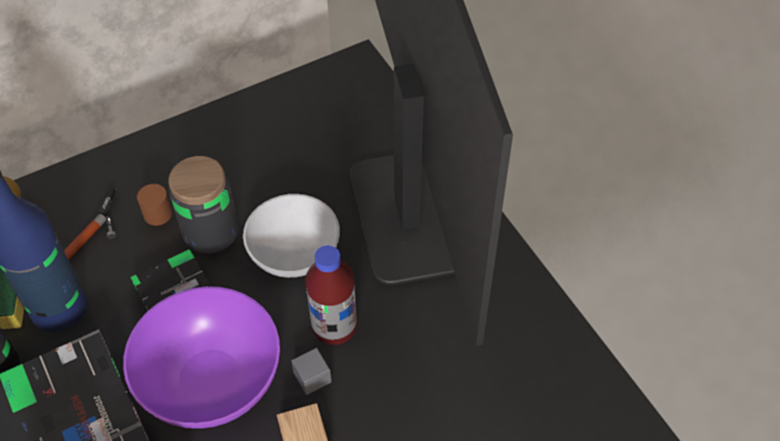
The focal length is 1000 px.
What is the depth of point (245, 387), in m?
1.27
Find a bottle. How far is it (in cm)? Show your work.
Location: (331, 297)
Opposite edges: (307, 296), (354, 293)
Size in pixels = √((354 − 307)² + (296 − 293)²) = 47 px
Physical size ≈ 5.8 cm
Distance = focal length × physical size ÷ size in pixels = 1000 × 5.8 ÷ 47 = 123.4 cm
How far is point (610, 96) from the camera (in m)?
2.64
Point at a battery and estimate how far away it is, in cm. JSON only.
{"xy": [107, 201], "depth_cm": 143.6}
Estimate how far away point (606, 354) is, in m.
1.30
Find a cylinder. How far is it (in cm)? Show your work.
Location: (154, 204)
Opposite edges: (148, 184), (161, 224)
Size in pixels = √((161 − 148)² + (224 − 184)²) = 42 px
Physical size ≈ 5.8 cm
Distance = focal length × physical size ÷ size in pixels = 1000 × 5.8 ÷ 42 = 138.1 cm
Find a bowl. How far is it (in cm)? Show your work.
Location: (290, 233)
Opposite edges: (257, 263), (323, 203)
Size in pixels = √((323 − 257)² + (263 − 203)²) = 89 px
Physical size ≈ 12.4 cm
Distance = focal length × physical size ÷ size in pixels = 1000 × 12.4 ÷ 89 = 139.3 cm
